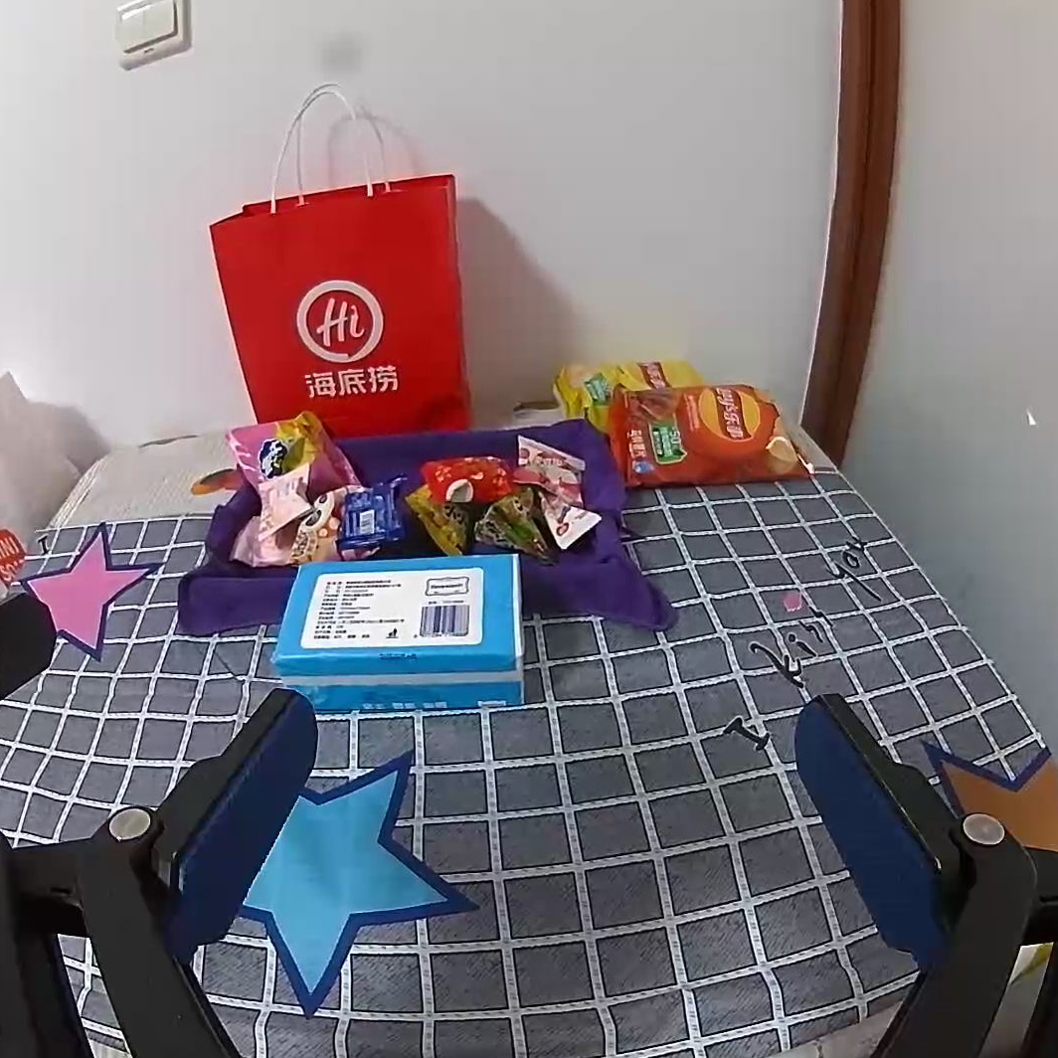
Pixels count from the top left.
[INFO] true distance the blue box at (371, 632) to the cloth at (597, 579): 0.164 meters
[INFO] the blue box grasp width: 0.098 meters
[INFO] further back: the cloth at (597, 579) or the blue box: the cloth
